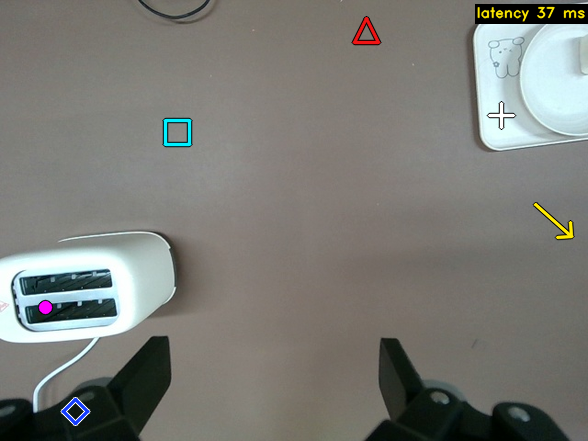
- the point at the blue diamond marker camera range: 10.0 cm
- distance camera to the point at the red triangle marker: 59.8 cm
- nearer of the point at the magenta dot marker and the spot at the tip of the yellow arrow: The point at the magenta dot marker
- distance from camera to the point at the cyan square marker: 61.8 cm
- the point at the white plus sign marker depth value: 60.8 cm
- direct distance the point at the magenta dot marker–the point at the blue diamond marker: 51.6 cm
